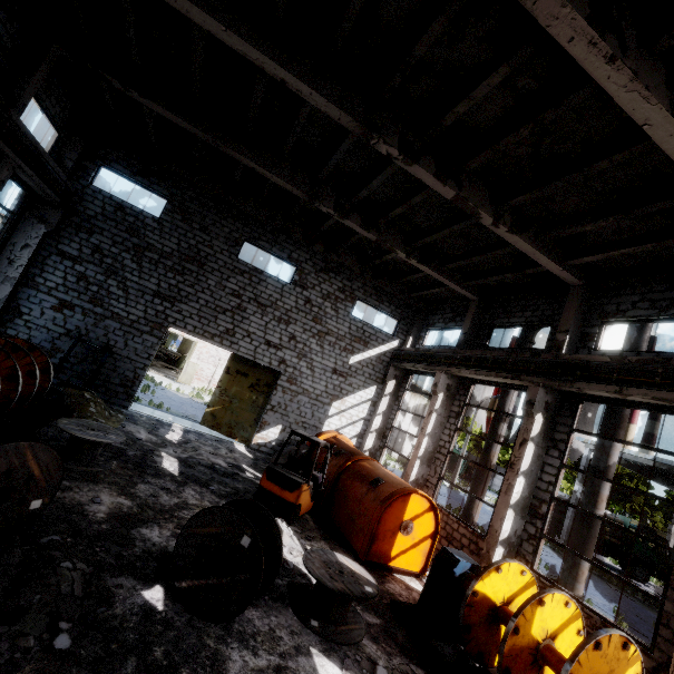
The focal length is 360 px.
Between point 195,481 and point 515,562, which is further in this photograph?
point 195,481

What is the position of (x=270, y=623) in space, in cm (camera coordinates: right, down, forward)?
(-110, 467, 581)

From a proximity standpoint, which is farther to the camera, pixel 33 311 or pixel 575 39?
pixel 33 311

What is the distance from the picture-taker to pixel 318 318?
1811 centimetres

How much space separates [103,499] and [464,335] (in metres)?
13.8

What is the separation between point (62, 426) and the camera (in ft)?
27.5

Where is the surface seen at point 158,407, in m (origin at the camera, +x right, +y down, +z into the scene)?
(-9.66, 3.80, 19.19)

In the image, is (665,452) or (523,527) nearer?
(665,452)

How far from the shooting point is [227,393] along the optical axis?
1774 centimetres

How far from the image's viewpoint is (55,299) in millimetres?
14054

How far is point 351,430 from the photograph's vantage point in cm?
1875

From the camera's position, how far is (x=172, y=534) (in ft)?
23.6

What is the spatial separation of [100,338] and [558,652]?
16789 millimetres

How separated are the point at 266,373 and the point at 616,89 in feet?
50.8

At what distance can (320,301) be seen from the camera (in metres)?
18.2

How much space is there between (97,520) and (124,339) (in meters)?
10.0

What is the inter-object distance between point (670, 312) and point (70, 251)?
20.4 m

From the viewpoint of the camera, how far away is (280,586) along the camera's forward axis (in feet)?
22.8

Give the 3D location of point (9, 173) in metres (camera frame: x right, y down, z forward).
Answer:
(-9.36, -4.68, 10.06)

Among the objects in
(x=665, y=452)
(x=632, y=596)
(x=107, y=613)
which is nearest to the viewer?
(x=107, y=613)

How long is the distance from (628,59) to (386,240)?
9.04 meters

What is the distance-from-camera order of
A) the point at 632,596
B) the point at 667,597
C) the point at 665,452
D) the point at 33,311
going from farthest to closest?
the point at 632,596 → the point at 33,311 → the point at 665,452 → the point at 667,597

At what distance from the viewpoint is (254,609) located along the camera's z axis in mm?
5979
